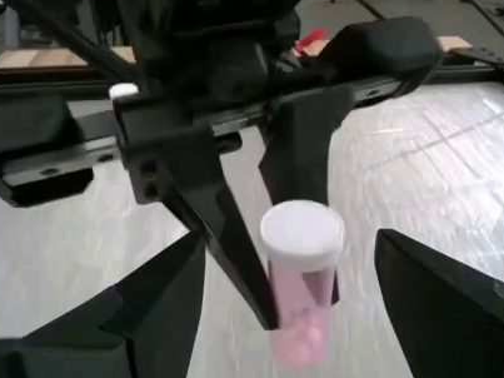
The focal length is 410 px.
distance gripper fingertips→the held bottle in centimetres? Leave out the unit.

1.7

